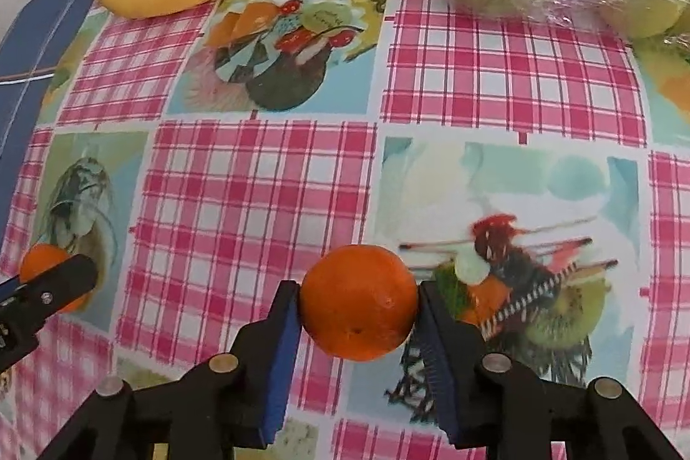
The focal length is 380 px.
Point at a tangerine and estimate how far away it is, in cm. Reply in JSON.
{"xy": [357, 295], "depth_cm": 10.3}
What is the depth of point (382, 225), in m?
0.15
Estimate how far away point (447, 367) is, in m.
0.08
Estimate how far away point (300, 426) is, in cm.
13.6
